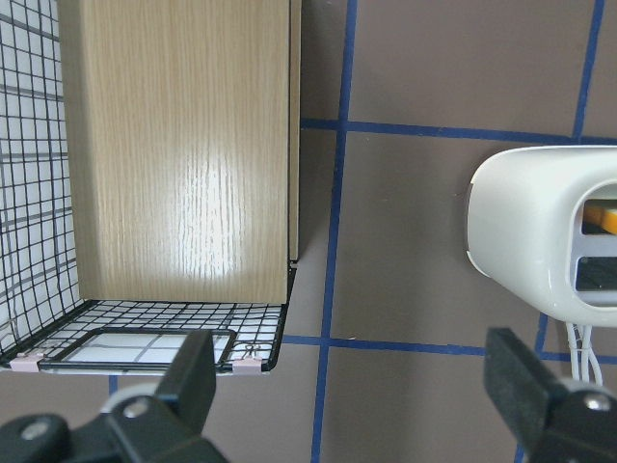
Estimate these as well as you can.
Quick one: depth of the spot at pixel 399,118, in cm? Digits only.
46.2
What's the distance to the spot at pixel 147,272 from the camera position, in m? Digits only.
0.436
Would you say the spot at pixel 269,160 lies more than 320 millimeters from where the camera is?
yes
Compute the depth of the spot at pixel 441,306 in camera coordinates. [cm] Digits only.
48.6
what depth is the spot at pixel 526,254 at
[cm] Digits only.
34.4
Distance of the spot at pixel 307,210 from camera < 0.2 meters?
no
